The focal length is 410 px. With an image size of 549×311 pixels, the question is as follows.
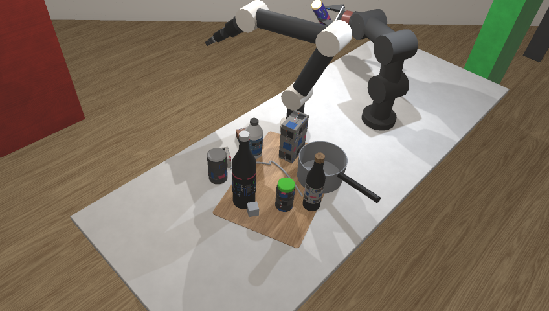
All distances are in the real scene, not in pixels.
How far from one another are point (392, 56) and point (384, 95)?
0.162m

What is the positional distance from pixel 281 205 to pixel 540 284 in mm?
1420

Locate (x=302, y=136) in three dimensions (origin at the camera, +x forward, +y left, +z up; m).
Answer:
(1.521, -0.103, 0.070)

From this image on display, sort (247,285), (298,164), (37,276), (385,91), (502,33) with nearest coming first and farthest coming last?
(247,285)
(298,164)
(385,91)
(37,276)
(502,33)

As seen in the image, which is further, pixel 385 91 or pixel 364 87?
pixel 364 87

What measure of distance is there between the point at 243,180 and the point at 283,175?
252 millimetres

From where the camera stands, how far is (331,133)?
1675 millimetres

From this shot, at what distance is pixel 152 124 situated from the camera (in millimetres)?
2585

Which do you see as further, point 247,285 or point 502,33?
point 502,33

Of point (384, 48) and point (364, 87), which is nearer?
point (384, 48)

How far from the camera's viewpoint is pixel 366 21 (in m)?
1.693

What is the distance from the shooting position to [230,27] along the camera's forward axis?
1524 millimetres

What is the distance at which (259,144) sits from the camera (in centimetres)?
150.5

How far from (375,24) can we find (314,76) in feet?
1.380

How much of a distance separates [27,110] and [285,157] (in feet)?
5.277

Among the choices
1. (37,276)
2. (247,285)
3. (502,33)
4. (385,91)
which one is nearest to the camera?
(247,285)

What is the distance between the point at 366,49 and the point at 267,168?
102.0cm

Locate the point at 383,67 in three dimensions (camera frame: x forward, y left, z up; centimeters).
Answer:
(155.9, -41.1, 33.3)

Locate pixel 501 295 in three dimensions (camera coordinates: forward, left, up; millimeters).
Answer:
(1879, -1030, -636)

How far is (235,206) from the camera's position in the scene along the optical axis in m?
1.383

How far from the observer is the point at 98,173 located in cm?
226.9

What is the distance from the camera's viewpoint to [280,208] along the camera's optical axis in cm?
136.4

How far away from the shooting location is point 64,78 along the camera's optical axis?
2342 mm
